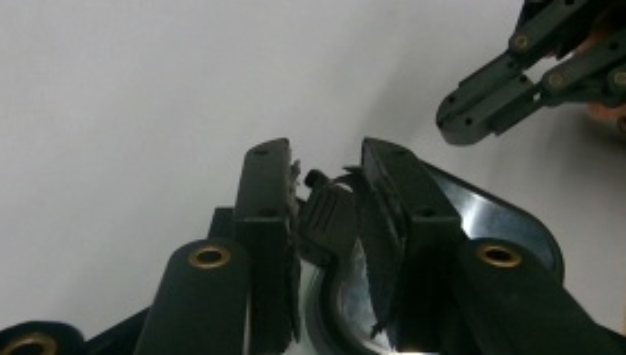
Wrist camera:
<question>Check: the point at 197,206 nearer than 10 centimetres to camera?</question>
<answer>No.</answer>
